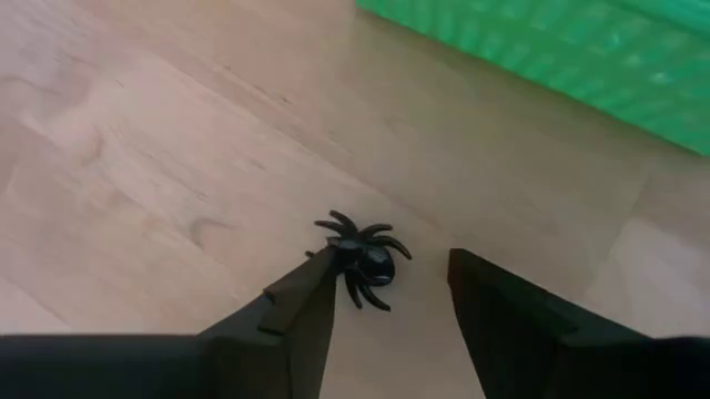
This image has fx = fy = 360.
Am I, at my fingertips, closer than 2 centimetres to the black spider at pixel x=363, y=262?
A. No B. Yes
B. Yes
